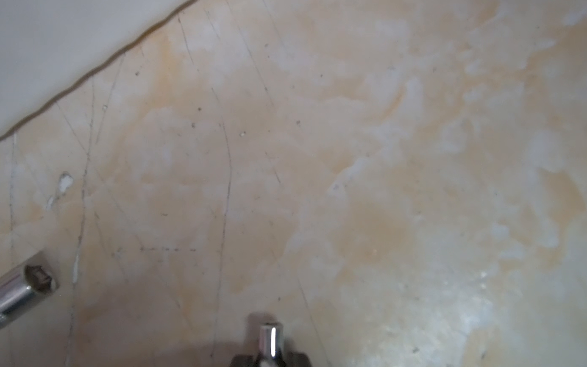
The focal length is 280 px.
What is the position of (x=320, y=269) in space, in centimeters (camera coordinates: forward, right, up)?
(10.4, 1.0, -3.0)

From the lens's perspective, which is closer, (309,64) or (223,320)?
(223,320)

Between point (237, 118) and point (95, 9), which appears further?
point (237, 118)

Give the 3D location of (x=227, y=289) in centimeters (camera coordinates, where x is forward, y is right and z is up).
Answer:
(10.0, -2.4, -3.6)

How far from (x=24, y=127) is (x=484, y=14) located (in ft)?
0.653

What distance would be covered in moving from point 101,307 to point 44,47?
83mm

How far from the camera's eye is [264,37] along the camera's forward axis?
0.417 feet

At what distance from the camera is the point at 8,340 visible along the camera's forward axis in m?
0.090

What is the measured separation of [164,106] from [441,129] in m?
0.112

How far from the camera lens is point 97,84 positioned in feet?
0.382

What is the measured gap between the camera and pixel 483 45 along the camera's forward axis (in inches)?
5.21

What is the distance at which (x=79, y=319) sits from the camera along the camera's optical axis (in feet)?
0.307

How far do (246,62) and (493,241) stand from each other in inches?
4.56

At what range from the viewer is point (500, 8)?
138mm

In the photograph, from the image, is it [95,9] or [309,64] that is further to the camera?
[309,64]

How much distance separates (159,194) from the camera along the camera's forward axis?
10.7cm

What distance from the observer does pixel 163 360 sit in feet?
0.303

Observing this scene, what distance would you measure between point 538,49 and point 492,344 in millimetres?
113

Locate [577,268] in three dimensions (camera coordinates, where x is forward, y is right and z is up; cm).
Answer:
(11.1, 10.1, -2.9)

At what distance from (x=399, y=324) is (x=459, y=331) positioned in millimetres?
20

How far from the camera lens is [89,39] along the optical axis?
96 millimetres
